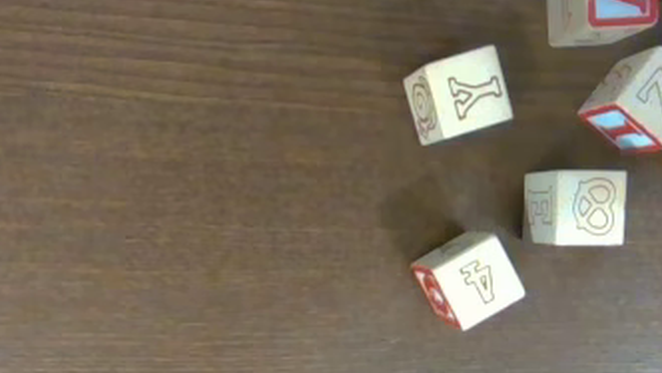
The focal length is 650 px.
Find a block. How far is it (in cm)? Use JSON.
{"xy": [467, 278], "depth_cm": 26.2}
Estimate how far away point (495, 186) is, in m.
0.292
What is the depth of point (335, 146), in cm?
28.6
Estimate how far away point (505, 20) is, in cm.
28.6
